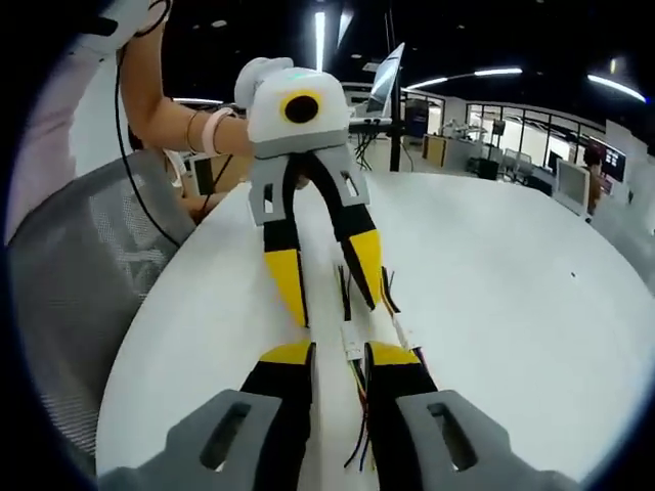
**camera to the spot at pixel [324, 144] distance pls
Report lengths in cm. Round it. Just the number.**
16

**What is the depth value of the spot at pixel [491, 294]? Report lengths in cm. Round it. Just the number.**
18

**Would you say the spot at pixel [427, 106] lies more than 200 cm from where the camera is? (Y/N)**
Y.

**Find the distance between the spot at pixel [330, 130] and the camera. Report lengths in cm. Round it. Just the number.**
14

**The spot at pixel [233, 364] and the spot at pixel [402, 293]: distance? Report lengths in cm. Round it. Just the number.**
16

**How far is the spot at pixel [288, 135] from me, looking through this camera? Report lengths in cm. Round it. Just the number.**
14

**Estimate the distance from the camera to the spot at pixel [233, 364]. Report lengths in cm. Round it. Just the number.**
13

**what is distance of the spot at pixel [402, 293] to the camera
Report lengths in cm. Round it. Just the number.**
19

